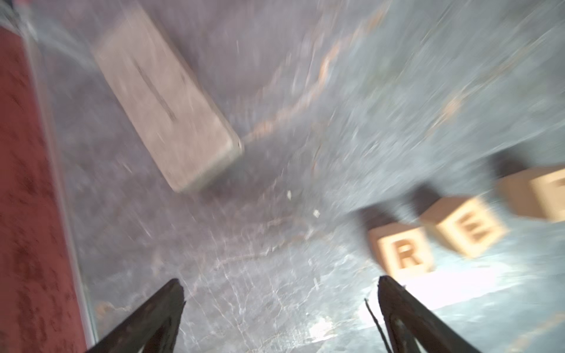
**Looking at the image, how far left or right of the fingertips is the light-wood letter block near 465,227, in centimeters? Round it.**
13 centimeters right

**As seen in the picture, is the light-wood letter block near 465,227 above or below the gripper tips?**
above

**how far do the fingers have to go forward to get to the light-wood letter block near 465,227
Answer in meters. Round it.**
0.04 meters

